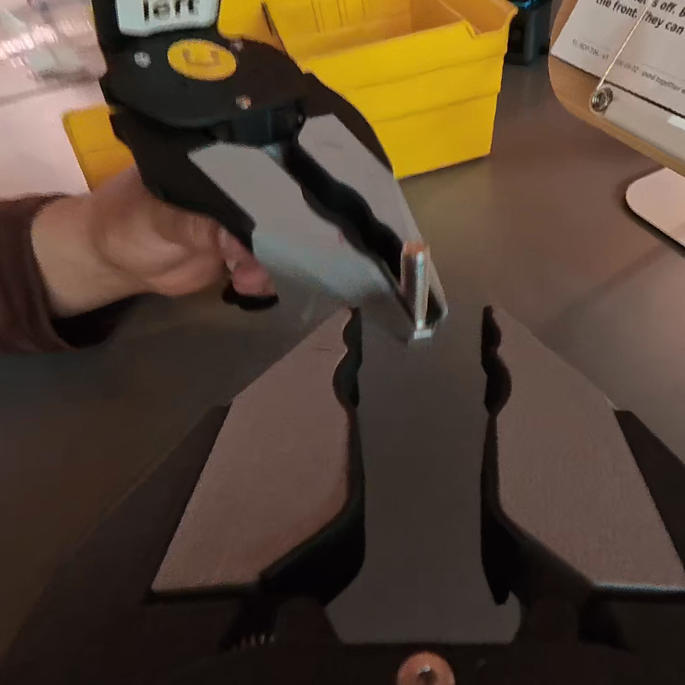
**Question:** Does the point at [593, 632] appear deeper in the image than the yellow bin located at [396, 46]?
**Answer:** No

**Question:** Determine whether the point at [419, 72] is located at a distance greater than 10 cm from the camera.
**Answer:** Yes

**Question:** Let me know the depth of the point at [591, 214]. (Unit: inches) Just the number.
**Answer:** 12.3

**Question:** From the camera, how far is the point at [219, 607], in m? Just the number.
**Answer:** 0.063

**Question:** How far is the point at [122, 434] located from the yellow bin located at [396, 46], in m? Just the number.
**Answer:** 0.277

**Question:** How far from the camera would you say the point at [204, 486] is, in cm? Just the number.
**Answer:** 8.1

